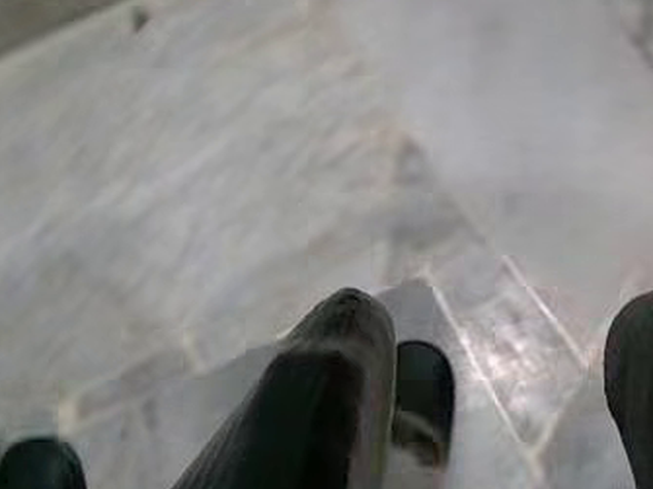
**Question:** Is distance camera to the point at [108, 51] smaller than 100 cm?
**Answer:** Yep.

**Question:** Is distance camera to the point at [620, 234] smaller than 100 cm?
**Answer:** Yep.

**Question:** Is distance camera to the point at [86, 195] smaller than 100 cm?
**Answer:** Yep.

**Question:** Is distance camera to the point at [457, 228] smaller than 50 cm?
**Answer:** Nope.

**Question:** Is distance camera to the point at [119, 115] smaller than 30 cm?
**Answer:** Nope.

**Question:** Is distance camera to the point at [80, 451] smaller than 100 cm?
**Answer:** Yep.

